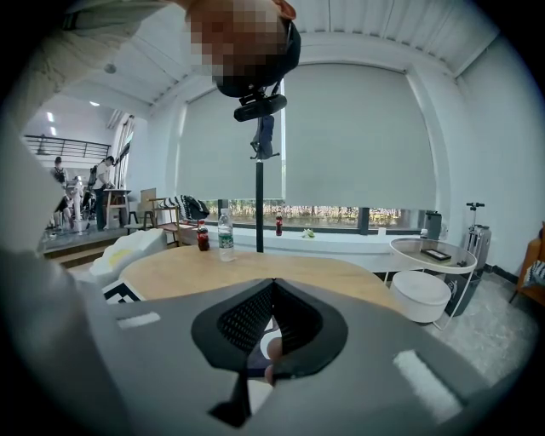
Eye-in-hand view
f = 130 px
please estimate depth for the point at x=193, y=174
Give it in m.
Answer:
The point at x=193, y=174 sits about 1.607 metres away.
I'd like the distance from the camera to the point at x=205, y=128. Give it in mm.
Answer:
It's roughly 1500 millimetres from the lens.
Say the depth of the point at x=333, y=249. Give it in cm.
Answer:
Its depth is about 100.4 centimetres.
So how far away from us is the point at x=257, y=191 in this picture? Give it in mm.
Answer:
That's 823 millimetres.
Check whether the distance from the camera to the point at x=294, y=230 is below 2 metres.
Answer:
Yes.
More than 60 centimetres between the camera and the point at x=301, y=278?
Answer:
No.
